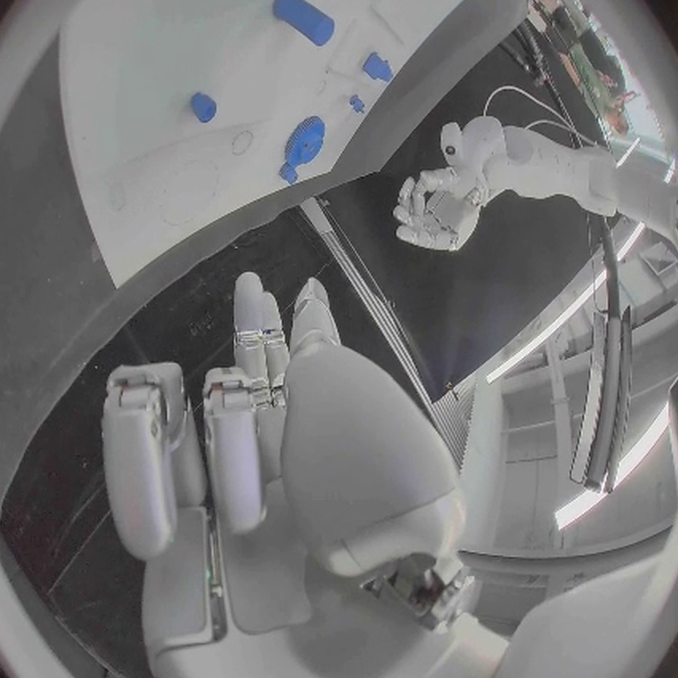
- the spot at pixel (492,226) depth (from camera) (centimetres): 77.1
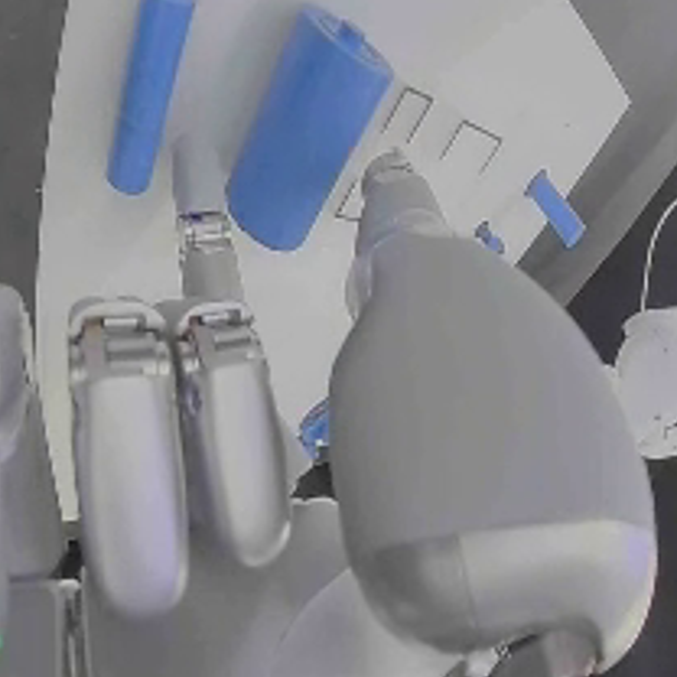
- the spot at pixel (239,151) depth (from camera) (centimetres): 14.8
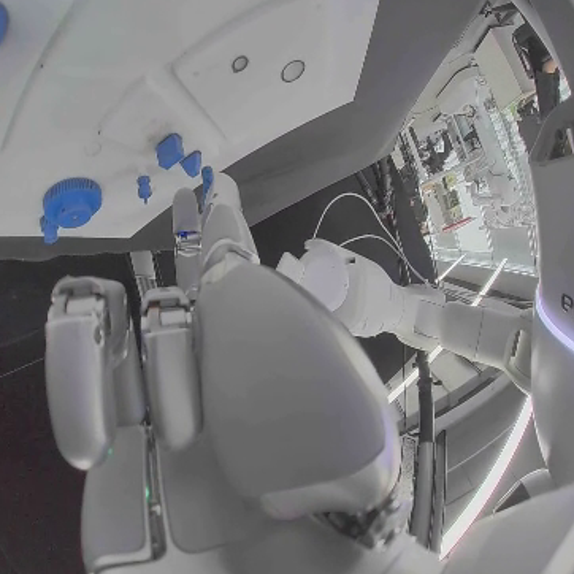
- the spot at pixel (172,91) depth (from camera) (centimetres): 11.1
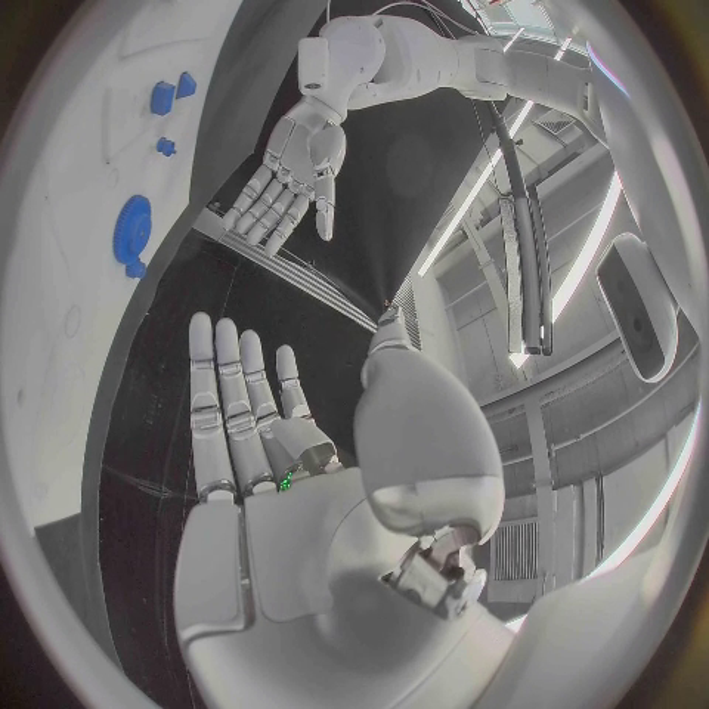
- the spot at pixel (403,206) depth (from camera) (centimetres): 88.6
